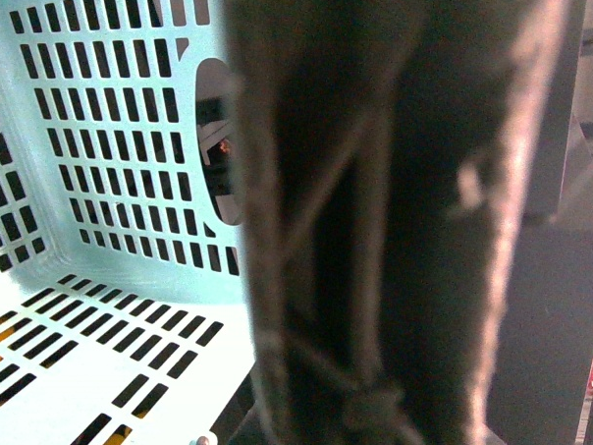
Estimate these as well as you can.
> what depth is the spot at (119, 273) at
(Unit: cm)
31.6 cm
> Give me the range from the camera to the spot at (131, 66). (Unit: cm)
24.5 cm
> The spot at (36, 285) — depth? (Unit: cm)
30.8 cm
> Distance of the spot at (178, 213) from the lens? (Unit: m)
0.277 m
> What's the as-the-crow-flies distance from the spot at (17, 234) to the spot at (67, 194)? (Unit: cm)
4.7 cm
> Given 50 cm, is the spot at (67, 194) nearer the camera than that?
Yes
